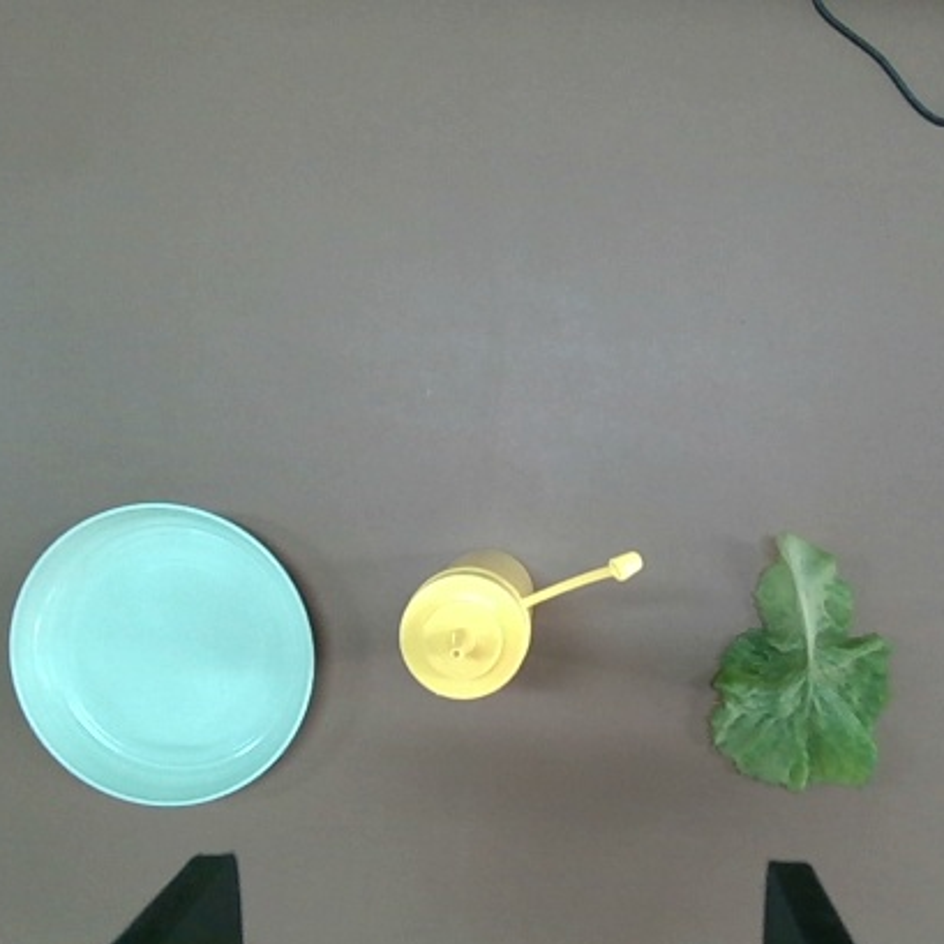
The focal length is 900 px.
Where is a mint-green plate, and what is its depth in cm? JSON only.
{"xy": [162, 640], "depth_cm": 59.2}
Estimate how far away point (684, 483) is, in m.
0.587
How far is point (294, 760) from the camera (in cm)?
60.6
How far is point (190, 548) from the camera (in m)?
0.584
